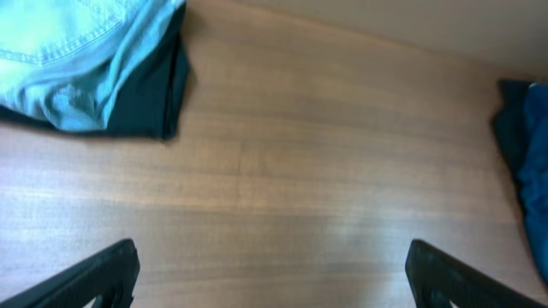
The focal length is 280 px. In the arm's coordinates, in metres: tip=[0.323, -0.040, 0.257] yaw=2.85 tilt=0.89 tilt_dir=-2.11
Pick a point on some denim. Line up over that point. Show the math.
Denim: at (69, 51)
Where the gripper would land: (209, 265)
Error right in the picture ≈ -0.184 m
Error up in the picture ≈ 0.224 m
Picture right, in the arm's axes = (cos(yaw), sin(yaw)) = (cos(2.85), sin(2.85)) = (-0.958, 0.287)
Picture up, in the arm's axes = (-sin(yaw), cos(yaw)) = (-0.287, -0.958)
Move = error right × picture right + error up × picture up = -0.184 × (-0.958, 0.287) + 0.224 × (-0.287, -0.958) = (0.112, -0.267) m
Target = tip + move = (0.323, -0.040) + (0.112, -0.267) = (0.435, -0.307) m
Distance to move = √(0.112² + (-0.267)²) = 0.290 m
Already lined up (within 0.02 m)? 0.290 ≥ 0.02, so no
